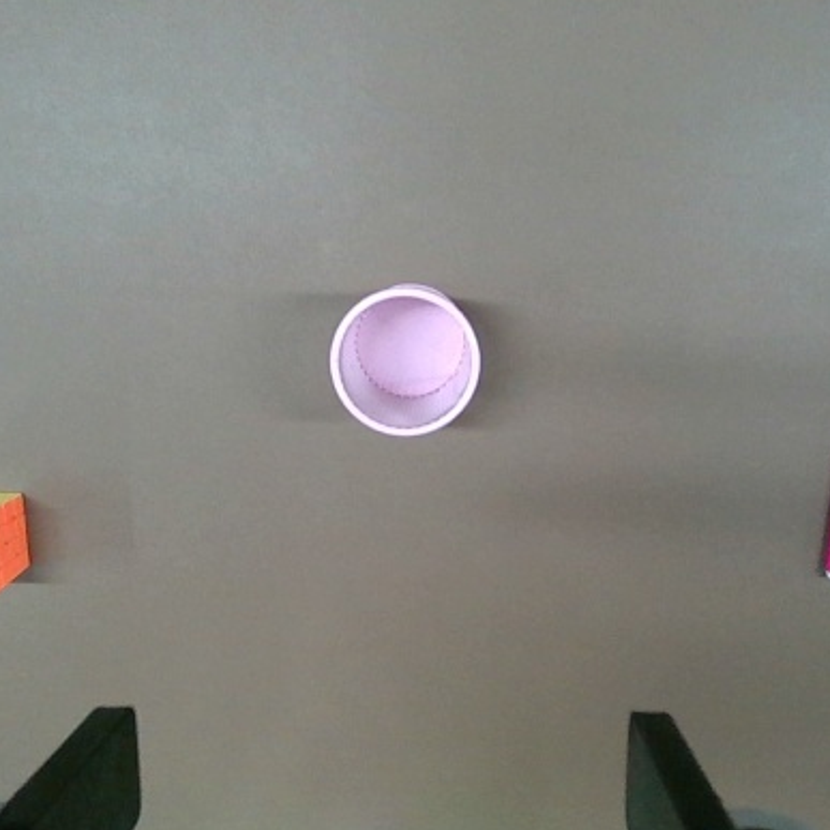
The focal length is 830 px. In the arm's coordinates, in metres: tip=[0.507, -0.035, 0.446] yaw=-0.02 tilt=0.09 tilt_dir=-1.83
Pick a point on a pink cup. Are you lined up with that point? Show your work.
Pink cup: pixel (402, 354)
Going straight down, the gripper lands at: (434, 423)
Gap right in the image ≈ -0.022 m
Gap up in the image ≈ 0.052 m
Image right, in the arm's axes = (cos(yaw), sin(yaw)) = (cos(-0.02), sin(-0.02)) = (1.000, -0.020)
Image up, in the arm's axes = (-sin(yaw), cos(yaw)) = (0.020, 1.000)
Move = gap right × image right + gap up × image up = -0.022 × (1.000, -0.020) + 0.052 × (0.020, 1.000) = (-0.021, 0.052) m
Target = tip + move = (0.507, -0.035) + (-0.021, 0.052) = (0.486, 0.017) m
Length of the move = √((-0.021)² + 0.052²) = 0.056 m
Lined up (within 0.02 m)? 0.056 ≥ 0.02, so no
